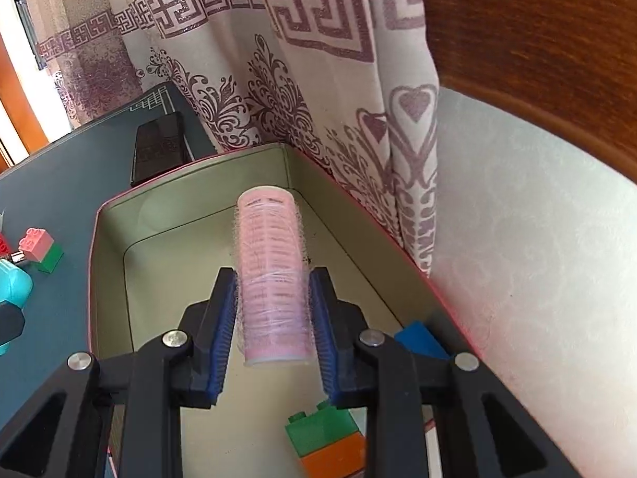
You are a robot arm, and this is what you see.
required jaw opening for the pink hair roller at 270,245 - 2.5 centimetres.
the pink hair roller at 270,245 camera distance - 11.6 centimetres.
